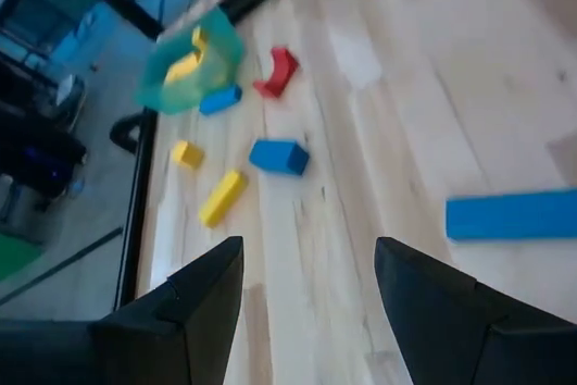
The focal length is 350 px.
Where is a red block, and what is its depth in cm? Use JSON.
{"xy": [271, 87], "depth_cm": 45.2}
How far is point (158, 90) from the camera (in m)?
0.56
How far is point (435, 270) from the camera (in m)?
0.08
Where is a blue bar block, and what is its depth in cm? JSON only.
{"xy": [555, 214], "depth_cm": 22.1}
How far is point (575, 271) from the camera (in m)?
0.21
